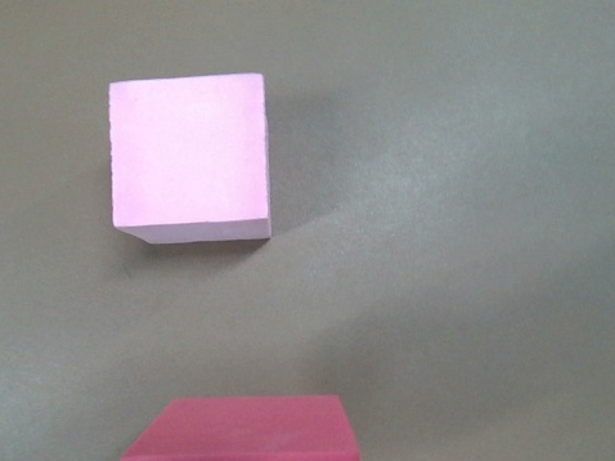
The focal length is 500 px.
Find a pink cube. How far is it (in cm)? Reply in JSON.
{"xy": [189, 153], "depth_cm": 19.9}
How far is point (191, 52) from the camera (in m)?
0.259
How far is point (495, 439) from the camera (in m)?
0.259
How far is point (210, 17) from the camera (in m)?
0.259
